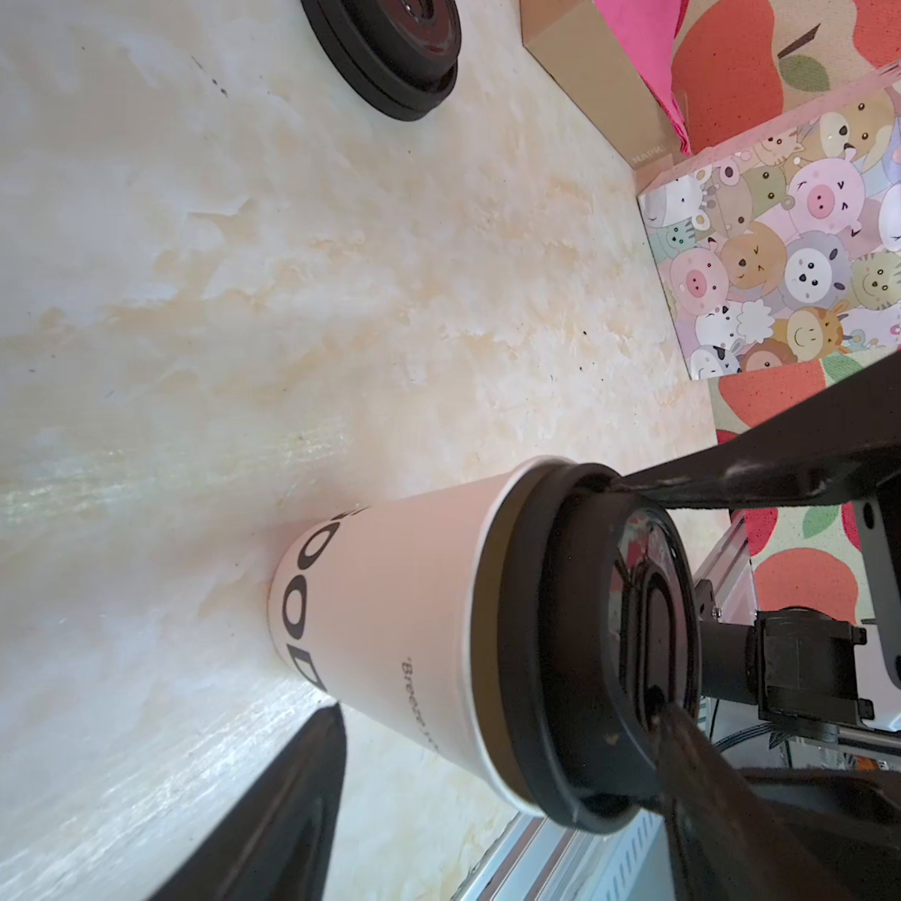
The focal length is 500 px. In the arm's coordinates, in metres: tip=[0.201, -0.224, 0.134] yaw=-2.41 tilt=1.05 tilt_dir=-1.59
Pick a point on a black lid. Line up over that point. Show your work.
Black lid: pixel (561, 647)
Where the gripper would land: (211, 658)
Offset right in the image ~ 0.021 m
Offset up in the image ~ 0.012 m
Image right, in the arm's axes = (cos(yaw), sin(yaw)) = (cos(-2.41), sin(-2.41)) = (-0.744, -0.668)
Image up, in the arm's axes = (-sin(yaw), cos(yaw)) = (0.668, -0.744)
Move = offset right * image right + offset up * image up = 0.021 * (-0.744, -0.668) + 0.012 * (0.668, -0.744) = (-0.008, -0.023) m
Target = tip + move = (0.201, -0.224) + (-0.008, -0.023) = (0.193, -0.247) m
Length of the move = sqrt((-0.008)**2 + (-0.023)**2) = 0.024 m
Lined up before the move (within 0.02 m)? 0.024 >= 0.02, so no
